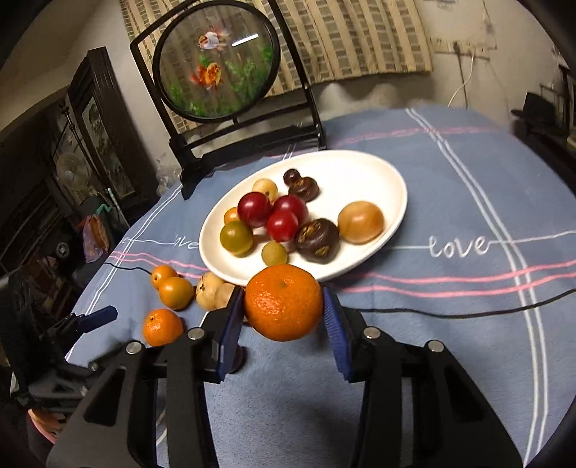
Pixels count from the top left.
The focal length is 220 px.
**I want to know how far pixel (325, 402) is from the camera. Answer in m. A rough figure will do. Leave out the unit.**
0.12

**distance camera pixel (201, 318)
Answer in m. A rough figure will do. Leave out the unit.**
0.22

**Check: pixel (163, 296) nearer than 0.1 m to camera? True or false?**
false

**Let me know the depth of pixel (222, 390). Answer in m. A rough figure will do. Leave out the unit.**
0.15

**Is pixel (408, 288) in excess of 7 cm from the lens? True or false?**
true

